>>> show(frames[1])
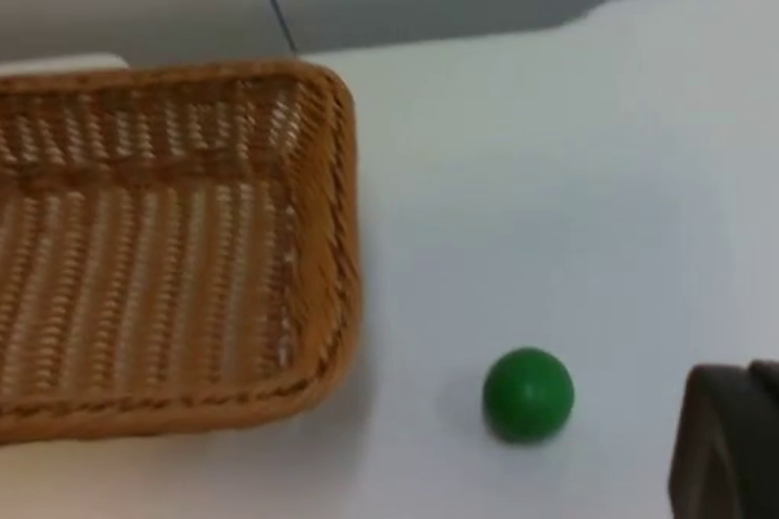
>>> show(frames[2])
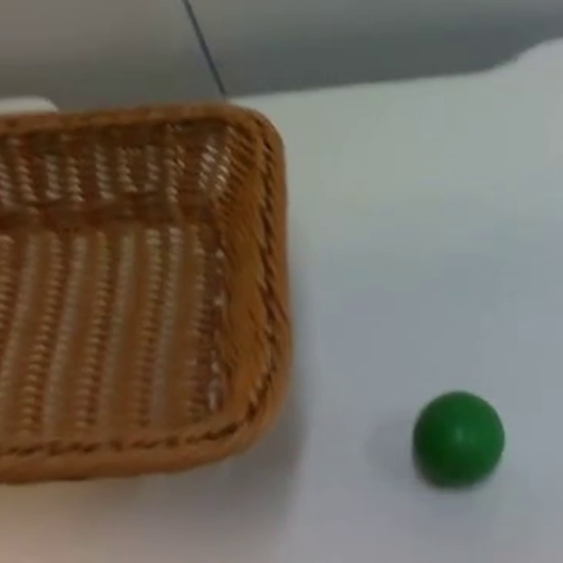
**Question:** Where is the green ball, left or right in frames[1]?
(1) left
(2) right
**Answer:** (2)

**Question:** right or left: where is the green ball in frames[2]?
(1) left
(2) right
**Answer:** (2)

